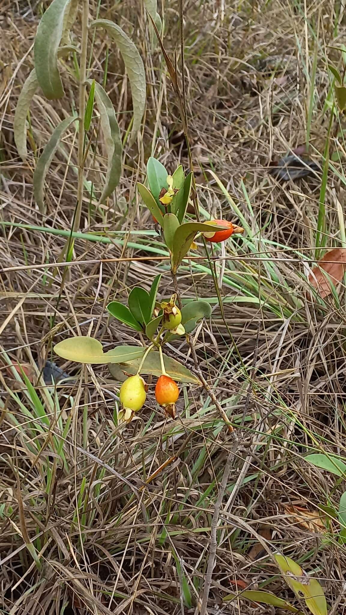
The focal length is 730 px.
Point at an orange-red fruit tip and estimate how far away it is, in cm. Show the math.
Pixel: (224, 231)
Edge pixels: (203, 234), (242, 228)
Apparent size = sqrt((242 - 203)**2 + (234 - 228)**2) = 39 px
Real size ~ 2.1 cm
Depth = focal length * real size / apparent size = 730 * 2.1 / 39 = 39.3 cm
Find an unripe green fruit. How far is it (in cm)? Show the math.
Pixel: (133, 393)
Edge pixels: (131, 409), (136, 374)
Apparent size = sqrt((136 - 131)**2 + (409 - 374)**2) = 35 px
Real size ~ 1.8 cm
Depth = focal length * real size / apparent size = 730 * 1.8 / 35 = 37.5 cm
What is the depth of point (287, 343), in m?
0.621
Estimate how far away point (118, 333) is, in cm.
62.3
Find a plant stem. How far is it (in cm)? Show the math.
Pixel: (200, 373)
Edge pixels: (171, 272), (235, 441)
Apparent size = sqrt((235 - 171)**2 + (441 - 272)**2) = 181 px
Real size ~ 10.1 cm
Depth = focal length * real size / apparent size = 730 * 10.1 / 181 = 40.7 cm
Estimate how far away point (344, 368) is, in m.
0.611
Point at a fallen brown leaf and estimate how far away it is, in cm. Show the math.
Pixel: (306, 518)
Edge pixels: (284, 507), (325, 528)
Apparent size = sqrt((325 - 284)**2 + (528 - 507)**2) = 46 px
Real size ~ 3.3 cm
Depth = focal length * real size / apparent size = 730 * 3.3 / 46 = 52.4 cm
